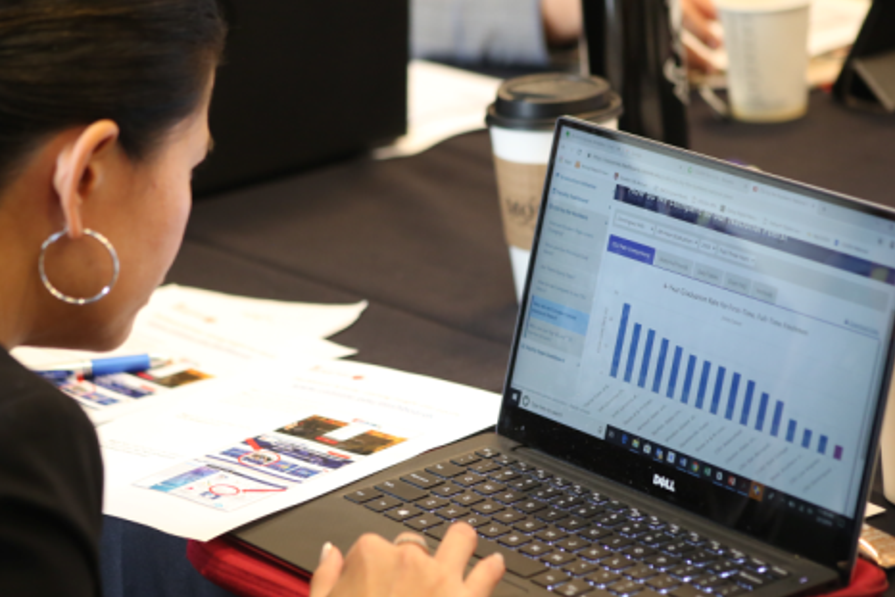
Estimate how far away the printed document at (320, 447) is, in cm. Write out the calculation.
Opposite edges: (105, 513), (495, 394)
Actual span ≈ 23.5 cm
Apparent span = √((495 - 105)² + (513 - 394)²) = 408 px
Focal length ≈ 3210 px
Depth = focal length · actual span / apparent span = 3210 · 23.5 / 408 = 184.9 cm
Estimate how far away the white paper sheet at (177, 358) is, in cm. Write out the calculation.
Opposite edges: (57, 385), (366, 303)
Actual span ≈ 20.0 cm
Apparent span = √((366 - 57)² + (385 - 303)²) = 320 px
Depth = focal length · actual span / apparent span = 3210 · 20.0 / 320 = 200.6 cm
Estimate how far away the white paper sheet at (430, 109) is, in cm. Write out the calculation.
Opposite edges: (421, 60), (385, 159)
Actual span ≈ 8.3 cm
Apparent span = √((421 - 385)² + (159 - 60)²) = 105 px
Depth = focal length · actual span / apparent span = 3210 · 8.3 / 105 = 253.7 cm
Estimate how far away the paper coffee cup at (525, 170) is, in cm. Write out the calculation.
Opposite edges: (620, 98), (515, 288)
Actual span ≈ 13.4 cm
Apparent span = √((620 - 515)² + (288 - 98)²) = 217 px
Depth = focal length · actual span / apparent span = 3210 · 13.4 / 217 = 198.2 cm
